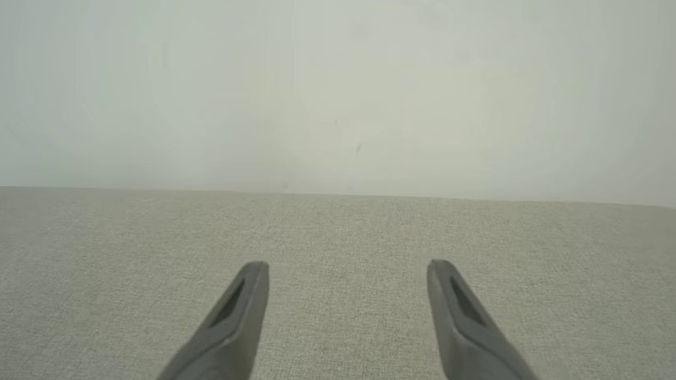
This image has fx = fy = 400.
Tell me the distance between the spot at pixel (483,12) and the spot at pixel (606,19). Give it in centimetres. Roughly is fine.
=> about 14 cm
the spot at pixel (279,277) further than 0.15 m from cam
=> yes
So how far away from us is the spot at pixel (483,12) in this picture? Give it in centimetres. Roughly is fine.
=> about 48 cm
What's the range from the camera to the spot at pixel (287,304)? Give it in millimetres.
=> about 283 mm
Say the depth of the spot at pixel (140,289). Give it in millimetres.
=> about 303 mm
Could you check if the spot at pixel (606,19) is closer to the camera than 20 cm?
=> no
